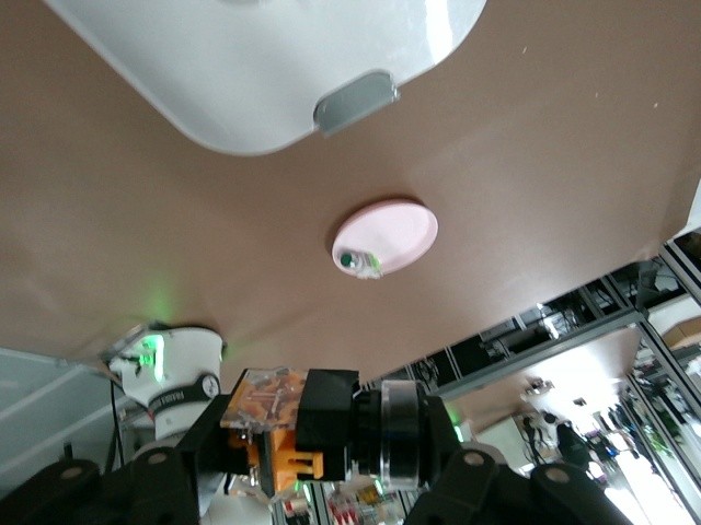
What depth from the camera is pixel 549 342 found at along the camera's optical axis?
1.77 m

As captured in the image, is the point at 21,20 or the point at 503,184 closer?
the point at 21,20

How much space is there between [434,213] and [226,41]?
0.51 meters

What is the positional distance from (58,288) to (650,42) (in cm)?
86.8

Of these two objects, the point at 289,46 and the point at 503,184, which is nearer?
the point at 289,46

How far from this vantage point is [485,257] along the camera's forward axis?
0.88 m

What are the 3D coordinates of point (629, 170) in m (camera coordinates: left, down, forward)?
(-0.494, -0.175, 0.756)

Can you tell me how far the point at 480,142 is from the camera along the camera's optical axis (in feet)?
1.97

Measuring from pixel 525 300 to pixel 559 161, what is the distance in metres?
0.53

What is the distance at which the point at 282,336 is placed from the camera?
92.4cm

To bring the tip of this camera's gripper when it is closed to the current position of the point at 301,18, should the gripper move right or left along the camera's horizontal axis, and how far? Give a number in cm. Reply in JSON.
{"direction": "left", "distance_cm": 2.1}

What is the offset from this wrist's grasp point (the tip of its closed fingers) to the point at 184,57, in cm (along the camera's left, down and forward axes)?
(9.2, -18.9, 9.0)

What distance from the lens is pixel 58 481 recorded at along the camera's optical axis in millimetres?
99

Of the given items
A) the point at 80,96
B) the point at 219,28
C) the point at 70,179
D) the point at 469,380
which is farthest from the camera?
the point at 469,380

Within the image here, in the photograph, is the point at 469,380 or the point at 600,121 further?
the point at 469,380

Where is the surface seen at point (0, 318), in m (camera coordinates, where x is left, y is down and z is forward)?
(0.532, 0.078, 0.633)

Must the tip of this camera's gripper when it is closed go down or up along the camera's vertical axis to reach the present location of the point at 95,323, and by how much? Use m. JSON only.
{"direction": "down", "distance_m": 0.032}

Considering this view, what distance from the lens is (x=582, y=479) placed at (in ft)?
0.34

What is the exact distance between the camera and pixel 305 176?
564mm

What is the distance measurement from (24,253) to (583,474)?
0.65 m

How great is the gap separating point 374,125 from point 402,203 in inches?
6.08

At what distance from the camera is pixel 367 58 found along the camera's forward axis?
285mm

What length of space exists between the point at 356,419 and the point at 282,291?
659mm

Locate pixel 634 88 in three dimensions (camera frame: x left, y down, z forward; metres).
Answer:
(-0.395, -0.252, 0.592)

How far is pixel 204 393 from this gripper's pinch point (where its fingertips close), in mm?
666

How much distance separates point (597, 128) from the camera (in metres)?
0.64

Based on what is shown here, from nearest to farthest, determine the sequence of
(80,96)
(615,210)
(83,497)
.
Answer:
(83,497) → (80,96) → (615,210)
